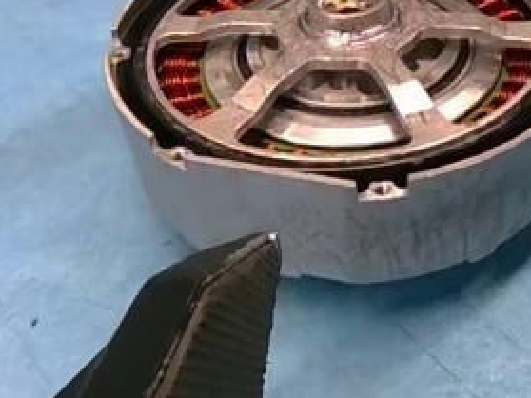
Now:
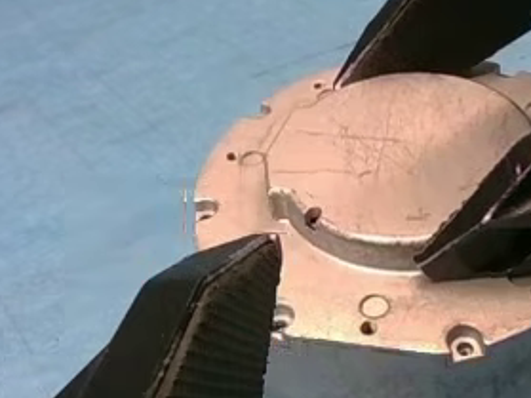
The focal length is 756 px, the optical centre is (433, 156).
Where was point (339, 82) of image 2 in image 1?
moved
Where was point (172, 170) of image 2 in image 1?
hidden
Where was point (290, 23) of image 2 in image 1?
out of view
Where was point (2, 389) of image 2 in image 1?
out of view
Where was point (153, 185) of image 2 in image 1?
[94, 50]
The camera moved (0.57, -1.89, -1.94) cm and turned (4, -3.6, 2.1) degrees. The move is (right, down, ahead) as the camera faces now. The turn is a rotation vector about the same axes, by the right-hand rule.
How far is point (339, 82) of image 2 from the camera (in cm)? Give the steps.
In image 1: it moved, so can't triangulate
Depth ≈ 17.2 cm
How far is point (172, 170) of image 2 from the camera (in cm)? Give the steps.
In image 1: hidden, so can't triangulate
Depth ≈ 21.9 cm
